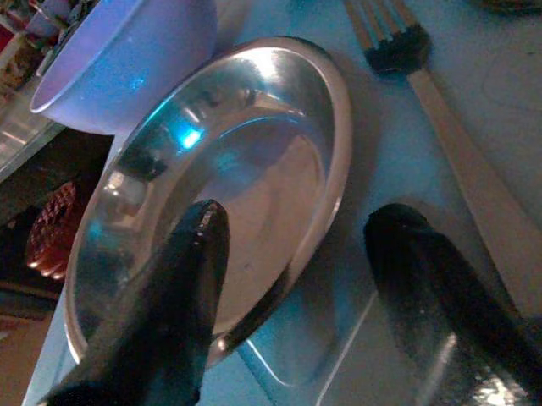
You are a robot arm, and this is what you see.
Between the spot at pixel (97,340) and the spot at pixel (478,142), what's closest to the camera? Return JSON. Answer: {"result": "spot at pixel (97,340)"}
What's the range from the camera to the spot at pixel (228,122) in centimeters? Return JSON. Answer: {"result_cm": 17.8}
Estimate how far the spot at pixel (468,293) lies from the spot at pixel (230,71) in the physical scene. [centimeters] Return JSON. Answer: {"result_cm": 13.8}
